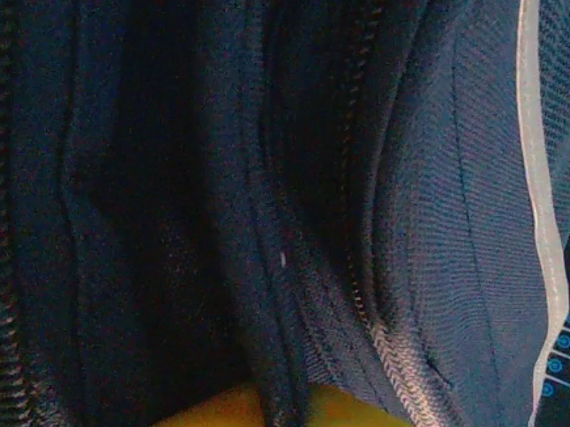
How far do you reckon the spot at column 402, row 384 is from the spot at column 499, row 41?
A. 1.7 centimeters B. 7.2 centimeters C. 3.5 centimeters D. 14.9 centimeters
B
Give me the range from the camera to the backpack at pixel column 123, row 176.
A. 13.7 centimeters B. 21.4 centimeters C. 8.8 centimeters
C
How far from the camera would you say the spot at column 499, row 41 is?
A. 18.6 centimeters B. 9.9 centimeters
B
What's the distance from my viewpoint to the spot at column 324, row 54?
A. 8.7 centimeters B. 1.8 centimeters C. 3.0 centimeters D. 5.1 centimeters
A
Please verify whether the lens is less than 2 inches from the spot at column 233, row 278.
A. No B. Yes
A
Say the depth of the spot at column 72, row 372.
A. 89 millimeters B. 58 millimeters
A
